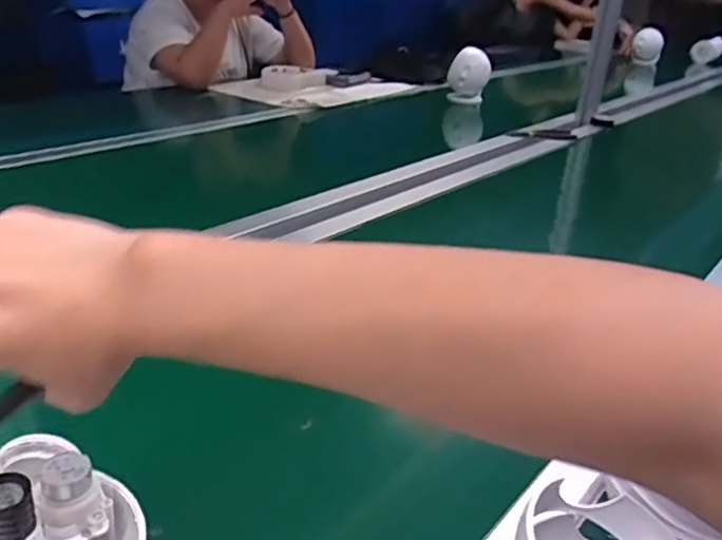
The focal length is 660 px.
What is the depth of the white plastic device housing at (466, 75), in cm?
171.6
